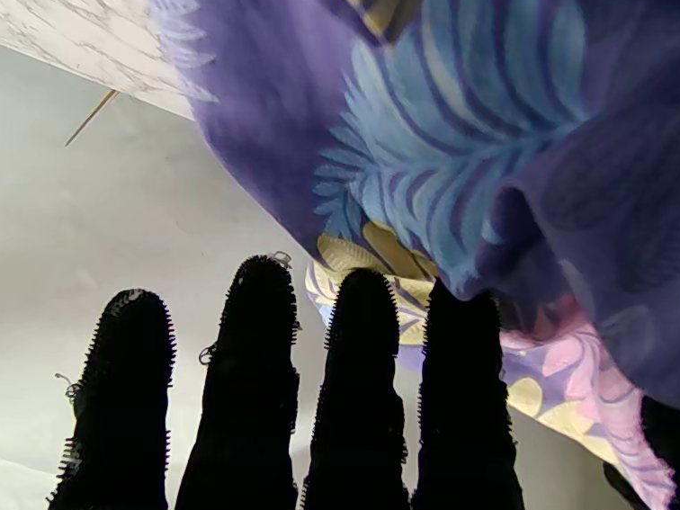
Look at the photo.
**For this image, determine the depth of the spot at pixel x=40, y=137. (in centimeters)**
51.3 centimeters

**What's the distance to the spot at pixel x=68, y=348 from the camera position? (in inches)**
21.1 inches

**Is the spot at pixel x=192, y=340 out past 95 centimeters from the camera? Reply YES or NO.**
NO

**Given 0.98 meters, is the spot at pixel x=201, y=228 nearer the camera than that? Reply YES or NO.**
YES

